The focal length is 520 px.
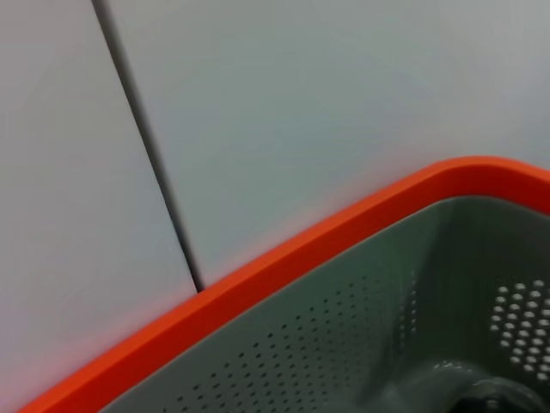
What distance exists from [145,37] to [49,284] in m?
0.11

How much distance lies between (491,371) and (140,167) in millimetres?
324

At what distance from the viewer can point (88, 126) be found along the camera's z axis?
0.20m

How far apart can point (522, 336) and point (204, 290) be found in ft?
0.75

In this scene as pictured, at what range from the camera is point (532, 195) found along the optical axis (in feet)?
1.00

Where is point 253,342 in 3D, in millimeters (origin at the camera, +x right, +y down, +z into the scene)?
(-9, 78, 306)

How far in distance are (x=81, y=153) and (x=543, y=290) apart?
0.928 ft

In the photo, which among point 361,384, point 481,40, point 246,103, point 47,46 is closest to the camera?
point 47,46

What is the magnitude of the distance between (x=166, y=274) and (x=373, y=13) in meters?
0.17

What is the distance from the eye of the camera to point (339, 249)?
31.2cm

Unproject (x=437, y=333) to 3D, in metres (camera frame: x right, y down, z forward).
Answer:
(0.134, 0.099, 0.422)

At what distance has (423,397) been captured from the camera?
0.43 m

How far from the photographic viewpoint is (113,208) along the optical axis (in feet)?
0.74

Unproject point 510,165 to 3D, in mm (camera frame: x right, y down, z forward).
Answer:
(142, -26, 311)

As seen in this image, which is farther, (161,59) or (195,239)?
(195,239)

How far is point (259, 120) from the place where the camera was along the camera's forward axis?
9.86 inches

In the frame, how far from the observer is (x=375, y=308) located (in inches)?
14.45

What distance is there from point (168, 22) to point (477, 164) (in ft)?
0.69

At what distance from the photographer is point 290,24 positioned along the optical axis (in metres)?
0.24

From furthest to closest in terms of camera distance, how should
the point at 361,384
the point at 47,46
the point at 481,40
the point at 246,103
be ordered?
the point at 361,384 > the point at 481,40 > the point at 246,103 > the point at 47,46

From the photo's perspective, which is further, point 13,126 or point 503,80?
point 503,80

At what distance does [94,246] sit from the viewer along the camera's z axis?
0.758 ft
